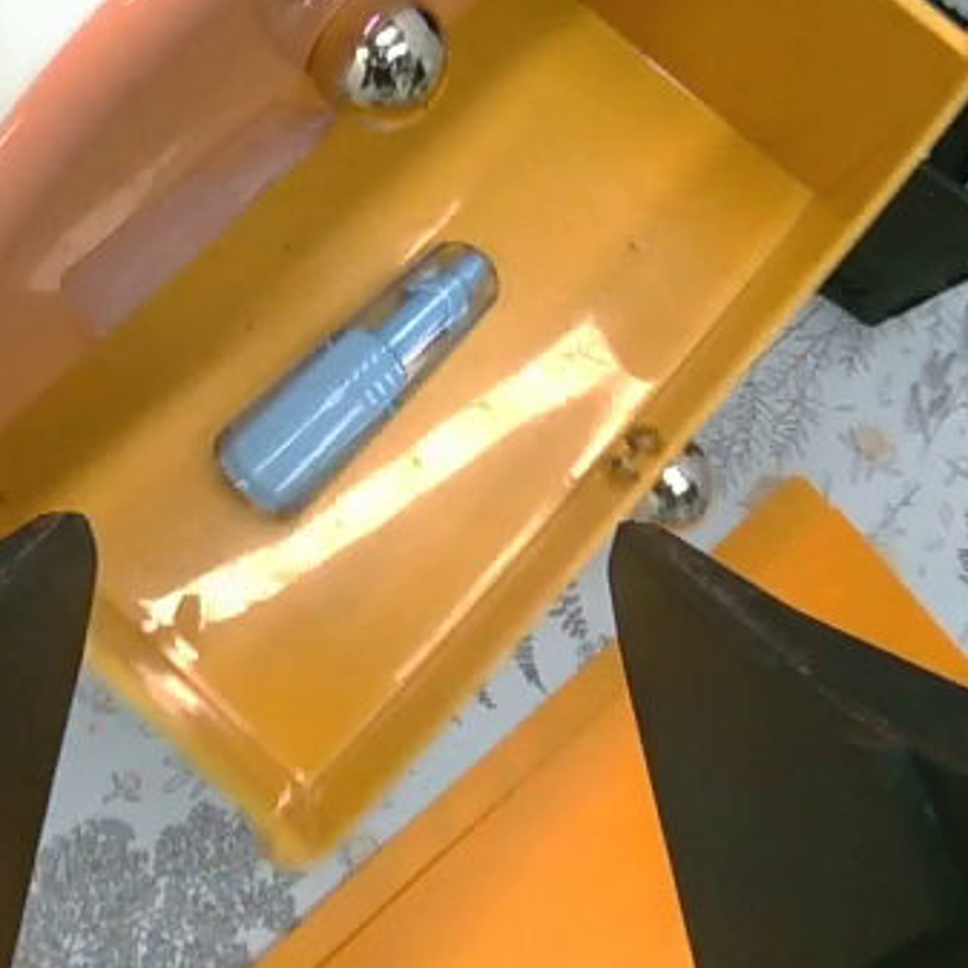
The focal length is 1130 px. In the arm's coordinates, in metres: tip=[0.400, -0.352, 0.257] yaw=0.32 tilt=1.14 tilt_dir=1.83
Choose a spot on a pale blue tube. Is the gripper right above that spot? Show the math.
Pale blue tube: at (314, 420)
Spot straight below the gripper: (290, 617)
Error right in the picture ≈ 0.003 m
Error up in the picture ≈ 0.044 m
Picture right, in the arm's axes = (cos(yaw), sin(yaw)) = (cos(0.32), sin(0.32)) = (0.949, 0.315)
Picture up, in the arm's axes = (-sin(yaw), cos(yaw)) = (-0.315, 0.949)
Move = error right × picture right + error up × picture up = 0.003 × (0.949, 0.315) + 0.044 × (-0.315, 0.949) = (-0.011, 0.043) m
Target = tip + move = (0.400, -0.352) + (-0.011, 0.043) = (0.389, -0.309) m
Length of the move = √((-0.011)² + 0.043²) = 0.044 m
Lined up (within 0.02 m)? 0.044 ≥ 0.02, so no
